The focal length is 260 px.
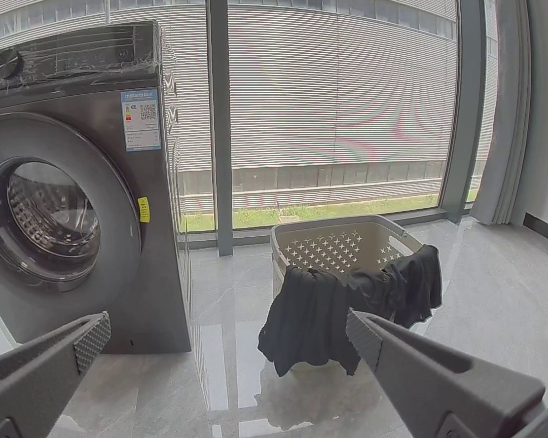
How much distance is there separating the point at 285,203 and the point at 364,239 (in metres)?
0.568

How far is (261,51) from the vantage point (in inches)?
37.54

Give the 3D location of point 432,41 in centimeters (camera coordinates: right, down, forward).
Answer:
(94.5, -94.7, 114.8)

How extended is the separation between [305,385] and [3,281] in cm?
83.6

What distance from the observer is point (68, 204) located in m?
0.449

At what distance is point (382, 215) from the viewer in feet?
5.066

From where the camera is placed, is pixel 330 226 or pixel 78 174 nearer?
pixel 78 174

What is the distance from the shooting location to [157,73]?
0.364 meters

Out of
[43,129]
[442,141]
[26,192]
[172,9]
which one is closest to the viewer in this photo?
[43,129]

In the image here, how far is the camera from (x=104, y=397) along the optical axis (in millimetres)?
507

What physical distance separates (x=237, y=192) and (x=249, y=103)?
1.374ft

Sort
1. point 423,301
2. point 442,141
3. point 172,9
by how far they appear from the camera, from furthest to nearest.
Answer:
point 442,141, point 172,9, point 423,301

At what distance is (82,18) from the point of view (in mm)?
657

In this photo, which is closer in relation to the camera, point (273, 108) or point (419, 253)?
point (419, 253)

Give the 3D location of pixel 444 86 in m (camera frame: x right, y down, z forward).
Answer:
(1.052, -0.742, 1.293)

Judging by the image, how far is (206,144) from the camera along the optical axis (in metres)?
1.040

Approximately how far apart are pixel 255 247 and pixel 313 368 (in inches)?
26.34

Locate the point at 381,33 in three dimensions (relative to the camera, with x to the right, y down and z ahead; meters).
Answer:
(0.576, -0.889, 1.055)

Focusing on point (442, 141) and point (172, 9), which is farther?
point (442, 141)

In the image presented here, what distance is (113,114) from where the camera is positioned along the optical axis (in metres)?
0.364

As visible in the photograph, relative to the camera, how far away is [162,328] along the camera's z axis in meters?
0.609

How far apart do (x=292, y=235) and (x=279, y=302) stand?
0.235 m

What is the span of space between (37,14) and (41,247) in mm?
1027
